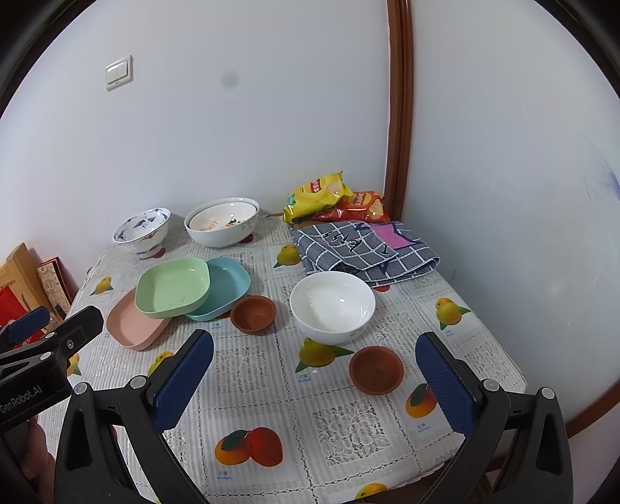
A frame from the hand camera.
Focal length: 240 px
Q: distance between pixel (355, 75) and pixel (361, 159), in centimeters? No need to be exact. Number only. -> 27
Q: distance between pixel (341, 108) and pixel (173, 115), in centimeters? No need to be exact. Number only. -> 47
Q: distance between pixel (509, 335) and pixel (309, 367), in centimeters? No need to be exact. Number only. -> 45
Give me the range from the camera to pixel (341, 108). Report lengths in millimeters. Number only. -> 577
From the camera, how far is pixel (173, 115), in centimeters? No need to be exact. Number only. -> 46
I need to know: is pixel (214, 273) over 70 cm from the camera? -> No.
